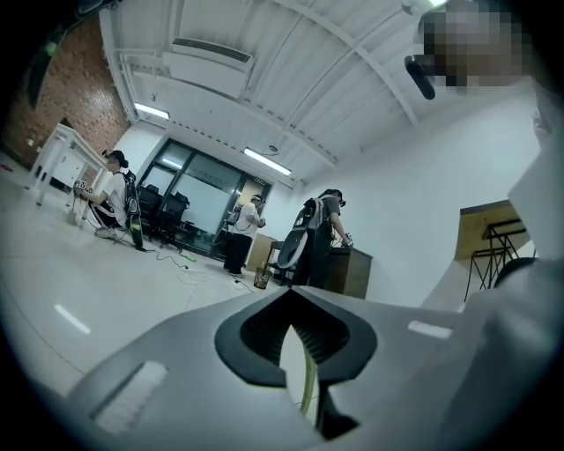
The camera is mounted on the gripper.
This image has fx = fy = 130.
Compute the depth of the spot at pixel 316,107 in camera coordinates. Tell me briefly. Looking through the camera, the spot at pixel 316,107 is about 6.2 ft away.
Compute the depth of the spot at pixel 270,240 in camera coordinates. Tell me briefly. Looking through the camera, the spot at pixel 270,240 is about 11.1 ft away.
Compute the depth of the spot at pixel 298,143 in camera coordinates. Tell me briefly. Looking through the camera, the spot at pixel 298,143 is about 8.2 ft away.
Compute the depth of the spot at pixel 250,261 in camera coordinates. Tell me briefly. Looking through the camera, the spot at pixel 250,261 is about 10.2 ft away.
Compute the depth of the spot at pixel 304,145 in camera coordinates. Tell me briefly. Looking through the camera, the spot at pixel 304,145 is about 8.3 ft away.
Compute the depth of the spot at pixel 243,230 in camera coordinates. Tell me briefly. Looking through the camera, the spot at pixel 243,230 is about 6.8 ft away.
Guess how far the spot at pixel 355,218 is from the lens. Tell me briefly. The spot at pixel 355,218 has a depth from the camera of 6.3 ft.
